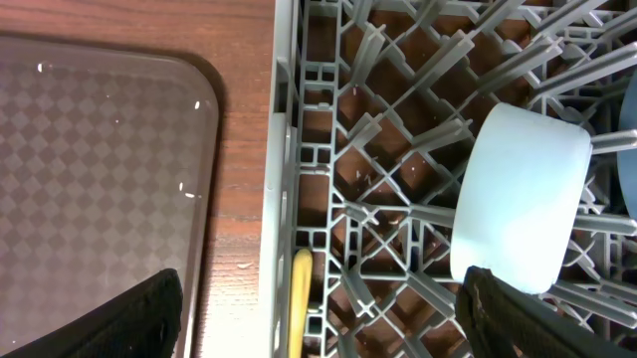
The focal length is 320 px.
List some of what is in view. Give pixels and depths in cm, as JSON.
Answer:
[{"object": "yellow spoon", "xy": [301, 299], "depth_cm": 23.9}, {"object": "pale cup", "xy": [523, 200], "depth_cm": 15.6}]

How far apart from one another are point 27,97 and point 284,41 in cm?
24.0

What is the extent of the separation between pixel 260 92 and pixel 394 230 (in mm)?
160

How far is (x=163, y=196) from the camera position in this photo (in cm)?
26.8

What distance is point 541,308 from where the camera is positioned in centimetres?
6.9

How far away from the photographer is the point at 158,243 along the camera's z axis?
10.47 inches

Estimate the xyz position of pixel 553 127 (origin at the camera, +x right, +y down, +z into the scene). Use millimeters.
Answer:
(123, -26, 165)

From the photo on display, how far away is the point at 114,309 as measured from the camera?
0.07 m

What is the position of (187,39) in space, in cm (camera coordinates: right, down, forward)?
(-11.0, -11.9, 27.7)

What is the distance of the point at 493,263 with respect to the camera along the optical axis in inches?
6.61

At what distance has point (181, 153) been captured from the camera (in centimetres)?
27.0

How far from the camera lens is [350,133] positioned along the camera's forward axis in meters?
0.24

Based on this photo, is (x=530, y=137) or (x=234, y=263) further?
(x=234, y=263)

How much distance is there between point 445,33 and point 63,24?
32.9 centimetres

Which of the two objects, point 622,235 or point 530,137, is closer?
point 530,137

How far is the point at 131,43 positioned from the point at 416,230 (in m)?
0.29

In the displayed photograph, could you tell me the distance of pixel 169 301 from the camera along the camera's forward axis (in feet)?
0.29
